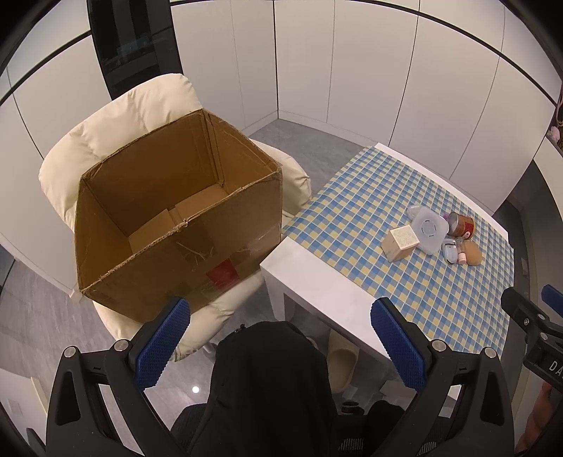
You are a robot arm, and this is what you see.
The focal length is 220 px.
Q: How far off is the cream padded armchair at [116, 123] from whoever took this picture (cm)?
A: 38.0 cm.
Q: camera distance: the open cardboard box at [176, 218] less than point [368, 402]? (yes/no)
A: Yes.
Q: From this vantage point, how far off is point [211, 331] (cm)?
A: 36.5 cm.
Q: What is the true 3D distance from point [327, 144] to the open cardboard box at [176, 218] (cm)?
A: 118.1 cm.
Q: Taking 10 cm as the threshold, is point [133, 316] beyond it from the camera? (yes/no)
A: Yes.
